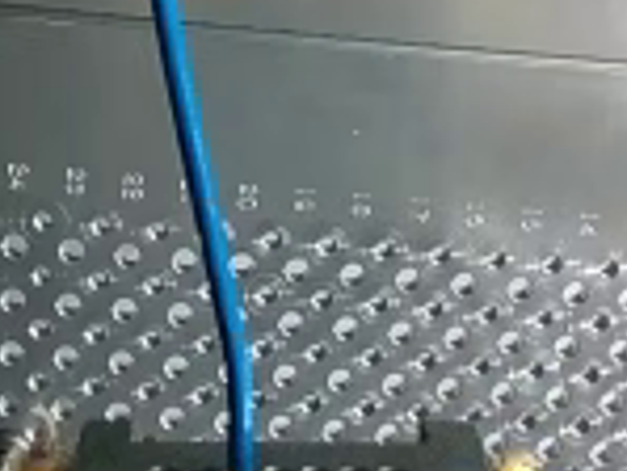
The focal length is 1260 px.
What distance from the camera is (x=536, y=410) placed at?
1.526ft

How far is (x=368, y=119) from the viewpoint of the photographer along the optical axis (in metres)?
0.437

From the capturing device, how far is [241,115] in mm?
435

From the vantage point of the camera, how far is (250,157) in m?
0.438

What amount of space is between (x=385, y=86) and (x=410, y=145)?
22mm

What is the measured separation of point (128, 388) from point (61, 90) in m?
0.110

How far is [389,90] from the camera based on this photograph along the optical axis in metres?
0.435

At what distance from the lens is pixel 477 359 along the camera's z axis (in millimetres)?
460

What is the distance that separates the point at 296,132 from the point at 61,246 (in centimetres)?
9.2

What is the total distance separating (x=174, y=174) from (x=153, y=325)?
5.6 centimetres

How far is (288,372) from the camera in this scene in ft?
1.509

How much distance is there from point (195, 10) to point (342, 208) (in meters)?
0.084

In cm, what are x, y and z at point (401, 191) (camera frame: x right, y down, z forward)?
(3.1, -1.5, 44.4)

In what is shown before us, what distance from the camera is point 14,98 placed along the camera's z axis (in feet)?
1.410

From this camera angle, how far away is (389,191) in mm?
444

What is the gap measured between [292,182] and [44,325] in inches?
4.08

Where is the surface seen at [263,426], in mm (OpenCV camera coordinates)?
(-19, 71, 464)

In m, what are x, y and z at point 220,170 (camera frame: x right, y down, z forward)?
(-0.032, -0.022, 0.439)
